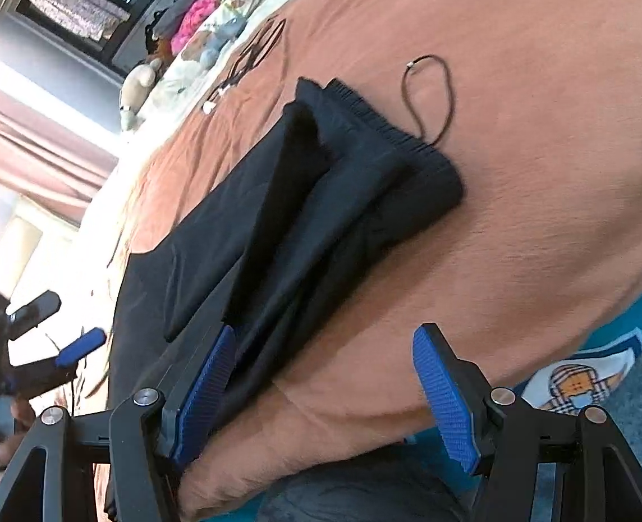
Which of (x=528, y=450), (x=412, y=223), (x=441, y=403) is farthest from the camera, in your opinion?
(x=412, y=223)

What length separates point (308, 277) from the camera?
0.617ft

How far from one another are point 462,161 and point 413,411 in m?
0.133

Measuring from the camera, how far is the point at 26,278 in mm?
1097

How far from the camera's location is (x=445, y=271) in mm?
167

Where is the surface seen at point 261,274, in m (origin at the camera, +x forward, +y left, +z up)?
(0.202, 0.033, -0.008)

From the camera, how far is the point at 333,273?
187 mm

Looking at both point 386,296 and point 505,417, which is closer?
point 505,417

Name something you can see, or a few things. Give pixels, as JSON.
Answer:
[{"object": "teal bear-print sheet", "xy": [581, 384]}]

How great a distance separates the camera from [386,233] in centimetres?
18.1

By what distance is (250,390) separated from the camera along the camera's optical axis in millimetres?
205

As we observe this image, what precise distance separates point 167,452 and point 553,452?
0.281 feet

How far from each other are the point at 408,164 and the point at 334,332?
0.320 ft

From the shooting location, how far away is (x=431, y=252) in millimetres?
175

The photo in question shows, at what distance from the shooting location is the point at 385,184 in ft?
0.567

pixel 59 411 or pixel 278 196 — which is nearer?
pixel 59 411

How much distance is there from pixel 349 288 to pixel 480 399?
0.124 meters

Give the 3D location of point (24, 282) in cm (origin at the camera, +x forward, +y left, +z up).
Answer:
(108.0, 117.8, -10.2)
